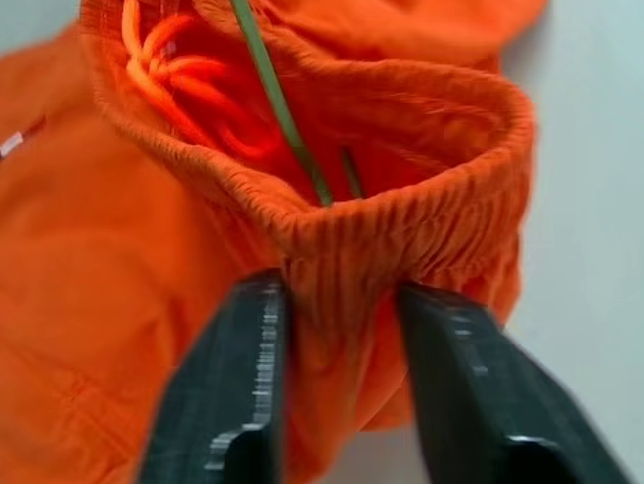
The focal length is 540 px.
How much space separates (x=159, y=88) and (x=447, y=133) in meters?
0.066

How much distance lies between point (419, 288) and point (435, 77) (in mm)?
43

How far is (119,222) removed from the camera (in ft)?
0.723

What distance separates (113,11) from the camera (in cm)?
13.0

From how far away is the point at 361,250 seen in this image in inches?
3.35

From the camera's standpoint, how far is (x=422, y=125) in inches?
4.35

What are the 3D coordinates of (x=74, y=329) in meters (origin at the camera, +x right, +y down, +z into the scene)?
(-0.093, 0.033, 0.199)

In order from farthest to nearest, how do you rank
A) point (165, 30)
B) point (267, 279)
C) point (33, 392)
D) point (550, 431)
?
point (33, 392) > point (165, 30) > point (267, 279) > point (550, 431)

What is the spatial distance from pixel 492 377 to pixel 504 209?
3.7cm

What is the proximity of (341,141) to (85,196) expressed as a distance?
14.3cm

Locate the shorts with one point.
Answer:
(326,159)

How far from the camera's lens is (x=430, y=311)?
0.079 metres

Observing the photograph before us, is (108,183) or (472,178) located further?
(108,183)

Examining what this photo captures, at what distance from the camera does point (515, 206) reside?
3.82 inches

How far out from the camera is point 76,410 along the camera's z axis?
16.8 cm

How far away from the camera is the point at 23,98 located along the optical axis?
0.815 ft

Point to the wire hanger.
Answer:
[265,70]

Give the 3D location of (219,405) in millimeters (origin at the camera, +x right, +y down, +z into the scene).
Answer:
(-12, 19, 62)

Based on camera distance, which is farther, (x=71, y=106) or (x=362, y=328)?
(x=71, y=106)
